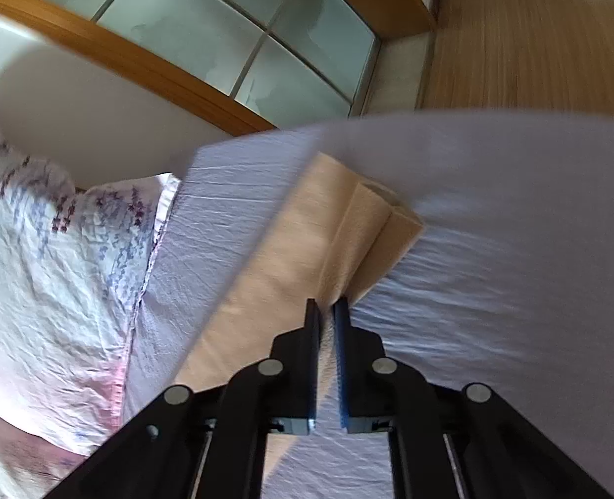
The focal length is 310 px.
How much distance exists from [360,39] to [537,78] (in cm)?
77.0

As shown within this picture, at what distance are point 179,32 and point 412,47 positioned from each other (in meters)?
0.971

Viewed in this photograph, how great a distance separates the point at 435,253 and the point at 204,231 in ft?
0.639

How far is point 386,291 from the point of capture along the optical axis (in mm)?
139

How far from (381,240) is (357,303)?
0.111ft

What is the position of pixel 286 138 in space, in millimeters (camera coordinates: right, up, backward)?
(-15, 81, -215)

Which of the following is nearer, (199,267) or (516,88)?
(199,267)

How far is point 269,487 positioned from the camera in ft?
0.484

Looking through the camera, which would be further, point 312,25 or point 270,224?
point 312,25

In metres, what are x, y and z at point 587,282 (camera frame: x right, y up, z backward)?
(0.108, -0.015, -0.082)

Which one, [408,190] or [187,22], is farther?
[187,22]

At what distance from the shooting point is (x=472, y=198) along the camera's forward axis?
0.123 meters

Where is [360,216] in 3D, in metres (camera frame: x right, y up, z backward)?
(0.024, 0.015, -0.136)

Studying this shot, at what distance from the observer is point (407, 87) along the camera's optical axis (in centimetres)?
105.5

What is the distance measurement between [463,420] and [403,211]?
0.316ft

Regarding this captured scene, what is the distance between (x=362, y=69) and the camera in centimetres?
114.3

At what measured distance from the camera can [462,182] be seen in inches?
5.00

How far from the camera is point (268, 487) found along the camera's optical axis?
0.148 m

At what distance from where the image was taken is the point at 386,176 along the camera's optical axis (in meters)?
0.154

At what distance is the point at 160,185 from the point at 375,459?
1.051 ft

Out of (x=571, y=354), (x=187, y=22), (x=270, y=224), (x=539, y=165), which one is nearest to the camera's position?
(x=571, y=354)

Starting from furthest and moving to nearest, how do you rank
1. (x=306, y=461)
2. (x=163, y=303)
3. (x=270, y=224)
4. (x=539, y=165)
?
(x=163, y=303) > (x=270, y=224) > (x=306, y=461) > (x=539, y=165)

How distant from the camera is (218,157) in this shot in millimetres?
280
